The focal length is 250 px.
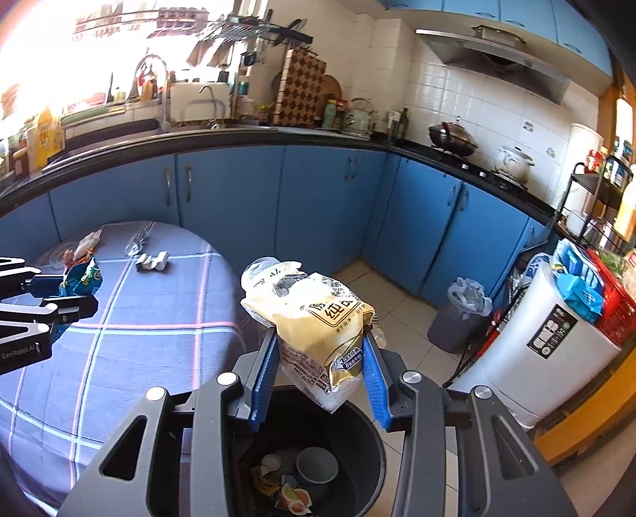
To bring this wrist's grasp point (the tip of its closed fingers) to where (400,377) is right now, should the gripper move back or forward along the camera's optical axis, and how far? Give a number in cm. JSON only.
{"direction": "back", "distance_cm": 5.5}

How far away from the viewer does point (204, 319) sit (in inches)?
11.71

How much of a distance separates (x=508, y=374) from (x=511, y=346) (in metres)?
0.082

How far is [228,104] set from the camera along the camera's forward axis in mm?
899

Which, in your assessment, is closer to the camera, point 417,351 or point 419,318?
point 417,351

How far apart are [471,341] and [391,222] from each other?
2.606ft

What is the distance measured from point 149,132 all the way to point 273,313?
1135 mm

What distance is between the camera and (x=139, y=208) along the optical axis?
51.1 cm

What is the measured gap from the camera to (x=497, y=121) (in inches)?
41.32

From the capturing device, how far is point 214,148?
590 mm

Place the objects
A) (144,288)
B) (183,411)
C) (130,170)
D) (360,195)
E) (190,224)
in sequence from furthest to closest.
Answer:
(360,195), (190,224), (130,170), (144,288), (183,411)

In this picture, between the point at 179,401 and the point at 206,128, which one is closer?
the point at 179,401

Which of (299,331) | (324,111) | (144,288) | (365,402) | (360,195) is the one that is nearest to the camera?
(299,331)

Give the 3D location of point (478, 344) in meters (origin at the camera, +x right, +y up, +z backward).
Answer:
(0.764, -0.349, -0.938)

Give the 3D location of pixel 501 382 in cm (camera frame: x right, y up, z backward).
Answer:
(51.4, -31.4, -48.5)

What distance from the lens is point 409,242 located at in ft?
4.311

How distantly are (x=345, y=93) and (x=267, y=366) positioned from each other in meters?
1.859

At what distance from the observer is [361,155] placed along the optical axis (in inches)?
41.25

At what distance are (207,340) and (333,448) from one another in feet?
1.070

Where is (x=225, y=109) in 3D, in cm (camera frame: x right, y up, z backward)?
(-42.8, 75.4, -90.2)

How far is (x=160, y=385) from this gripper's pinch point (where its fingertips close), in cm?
21.1

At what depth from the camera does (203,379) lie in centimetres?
22.8

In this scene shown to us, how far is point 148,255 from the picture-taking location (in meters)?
0.380

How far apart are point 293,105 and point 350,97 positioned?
2.149 ft

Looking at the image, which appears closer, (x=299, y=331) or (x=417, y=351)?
(x=299, y=331)

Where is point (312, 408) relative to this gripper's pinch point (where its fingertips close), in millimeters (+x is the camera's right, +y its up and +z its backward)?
(-9, -179, -210)

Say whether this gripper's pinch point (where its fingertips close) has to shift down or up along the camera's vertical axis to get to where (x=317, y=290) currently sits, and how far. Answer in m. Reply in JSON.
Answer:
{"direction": "up", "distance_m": 0.026}
